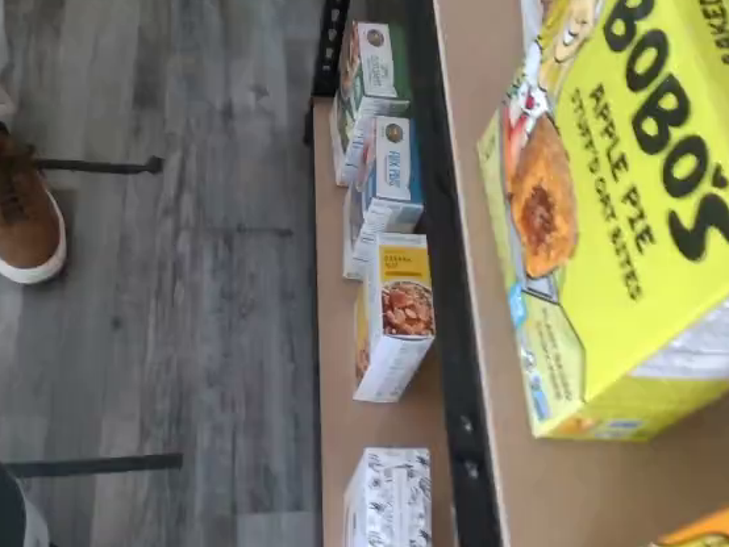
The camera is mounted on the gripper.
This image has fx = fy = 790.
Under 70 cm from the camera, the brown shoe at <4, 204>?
no

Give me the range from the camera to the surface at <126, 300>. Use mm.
I'd estimate 1119 mm.

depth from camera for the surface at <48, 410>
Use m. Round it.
Roughly 1.03 m.

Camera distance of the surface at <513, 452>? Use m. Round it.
Roughly 0.32 m from the viewpoint.

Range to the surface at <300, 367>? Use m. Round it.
Approximately 1.10 m.

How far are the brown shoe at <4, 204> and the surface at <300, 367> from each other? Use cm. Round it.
It's about 46 cm.

